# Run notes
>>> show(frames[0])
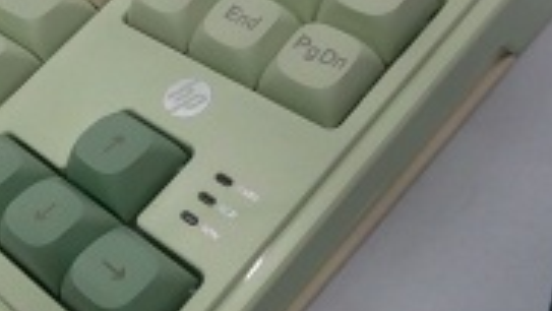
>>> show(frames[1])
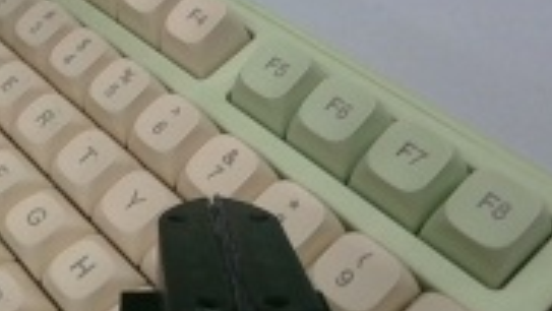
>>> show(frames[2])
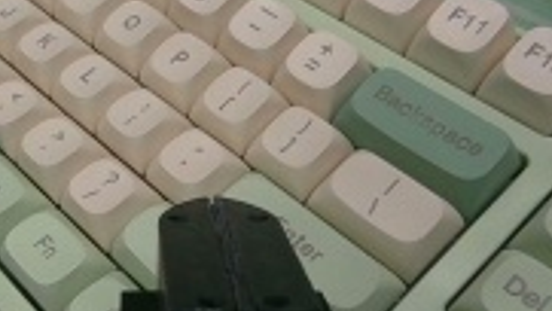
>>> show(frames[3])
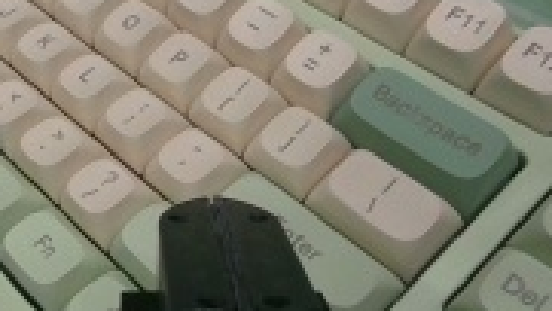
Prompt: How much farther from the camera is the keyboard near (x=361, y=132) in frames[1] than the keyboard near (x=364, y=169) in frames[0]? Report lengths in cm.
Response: 2.2 cm

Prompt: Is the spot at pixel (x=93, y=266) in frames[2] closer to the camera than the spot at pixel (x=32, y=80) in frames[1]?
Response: Yes

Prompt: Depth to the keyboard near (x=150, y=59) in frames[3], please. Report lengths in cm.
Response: About 16.6 cm

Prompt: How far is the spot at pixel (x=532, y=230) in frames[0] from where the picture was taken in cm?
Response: About 14.3 cm

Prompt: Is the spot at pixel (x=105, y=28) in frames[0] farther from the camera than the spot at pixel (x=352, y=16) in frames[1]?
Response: No

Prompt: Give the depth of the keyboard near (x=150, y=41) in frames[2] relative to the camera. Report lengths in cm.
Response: About 16.9 cm

